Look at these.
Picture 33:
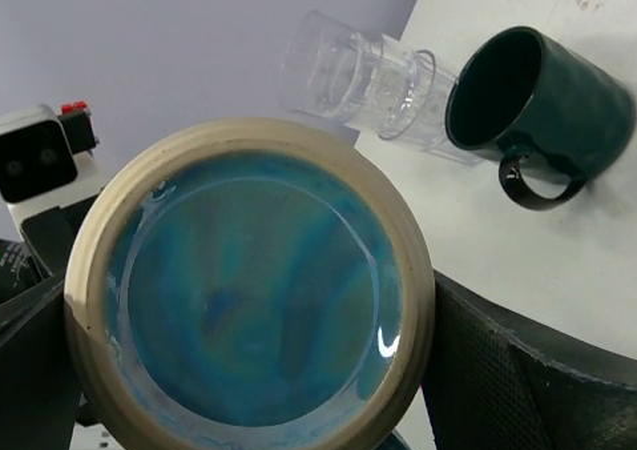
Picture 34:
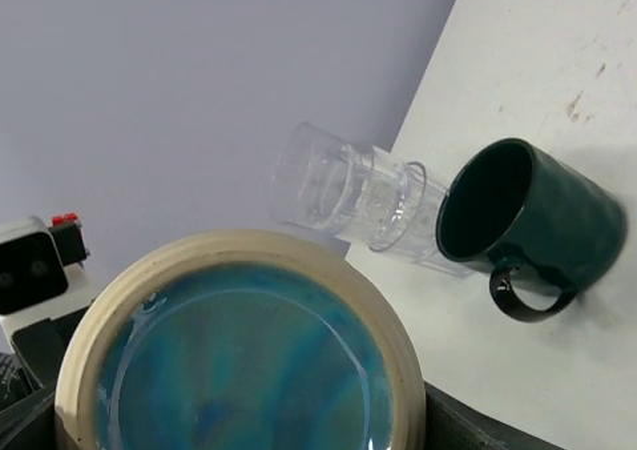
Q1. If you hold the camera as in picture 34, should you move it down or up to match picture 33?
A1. down

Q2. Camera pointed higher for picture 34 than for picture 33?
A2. yes

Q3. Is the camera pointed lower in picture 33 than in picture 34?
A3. yes

